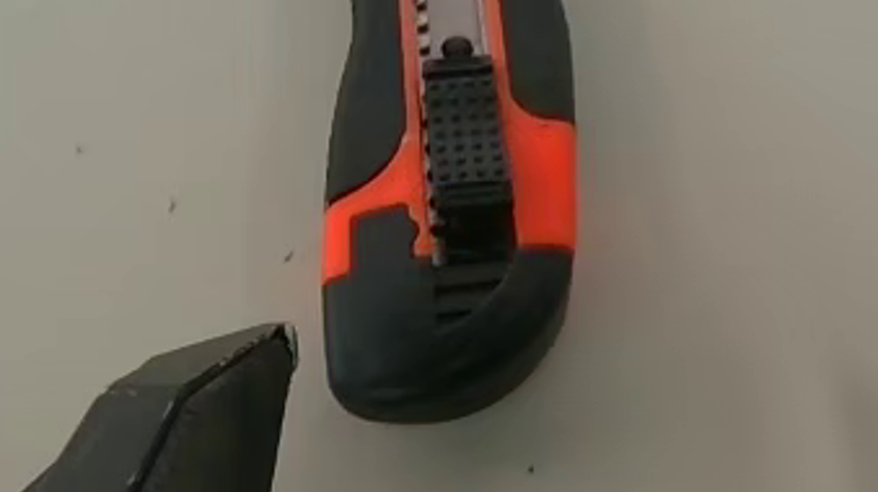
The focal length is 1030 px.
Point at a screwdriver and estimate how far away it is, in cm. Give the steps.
Location: (454, 135)
Edges: (348, 53), (570, 64)
Apparent span = sqrt((570 - 348)^2 + (64 - 53)^2) = 222 px
True span ≈ 3.4 cm
Distance from the camera = focal length * true span / apparent span = 1030 * 3.4 / 222 = 15.8 cm
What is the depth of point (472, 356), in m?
0.14
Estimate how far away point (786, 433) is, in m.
0.15
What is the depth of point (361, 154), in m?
0.15
